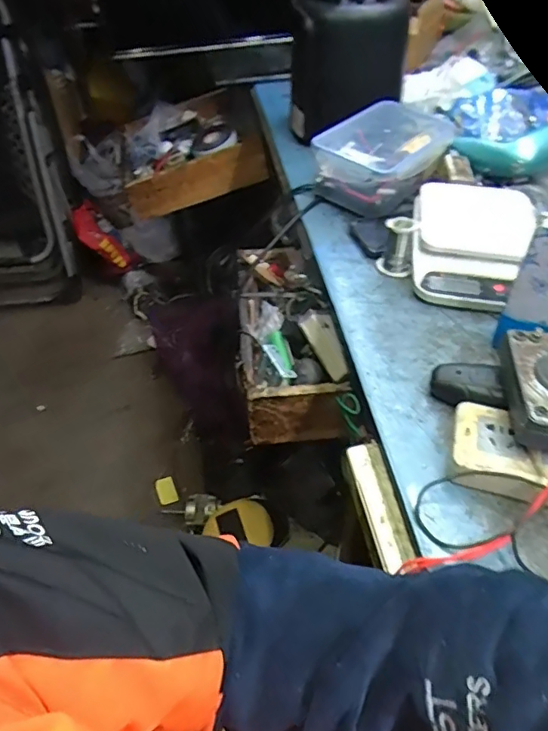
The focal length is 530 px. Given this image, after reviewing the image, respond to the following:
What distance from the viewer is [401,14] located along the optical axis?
2.567 ft

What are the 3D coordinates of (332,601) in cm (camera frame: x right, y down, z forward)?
(3.2, 12.8, 28.5)

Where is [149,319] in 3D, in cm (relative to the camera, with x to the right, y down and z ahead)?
(-40.3, -14.7, 169.4)

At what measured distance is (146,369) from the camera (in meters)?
1.68

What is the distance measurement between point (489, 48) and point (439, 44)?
0.418 ft

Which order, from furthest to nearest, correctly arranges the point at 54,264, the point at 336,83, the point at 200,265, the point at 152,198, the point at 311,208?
the point at 54,264
the point at 200,265
the point at 152,198
the point at 336,83
the point at 311,208

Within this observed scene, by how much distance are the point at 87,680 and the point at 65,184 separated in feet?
5.85

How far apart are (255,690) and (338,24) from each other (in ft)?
2.77

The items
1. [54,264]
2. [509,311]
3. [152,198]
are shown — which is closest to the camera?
[509,311]

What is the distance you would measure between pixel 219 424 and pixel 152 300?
609 millimetres

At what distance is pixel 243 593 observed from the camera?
11.83 inches

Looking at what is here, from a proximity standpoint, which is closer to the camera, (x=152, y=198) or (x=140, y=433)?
(x=152, y=198)

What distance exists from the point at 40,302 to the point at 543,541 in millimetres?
1884

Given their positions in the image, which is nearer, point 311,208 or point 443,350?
point 443,350

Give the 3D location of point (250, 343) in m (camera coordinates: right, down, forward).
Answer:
(-0.031, -0.028, 0.687)

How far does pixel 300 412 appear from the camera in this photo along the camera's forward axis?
652mm

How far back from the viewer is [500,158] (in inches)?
29.58

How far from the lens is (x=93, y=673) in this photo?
0.654 feet

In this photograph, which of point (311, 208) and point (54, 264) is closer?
point (311, 208)

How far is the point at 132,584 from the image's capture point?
0.25 metres

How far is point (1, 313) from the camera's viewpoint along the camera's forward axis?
6.050 ft

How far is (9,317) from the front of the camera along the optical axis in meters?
1.83

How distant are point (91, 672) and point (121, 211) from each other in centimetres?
174.7
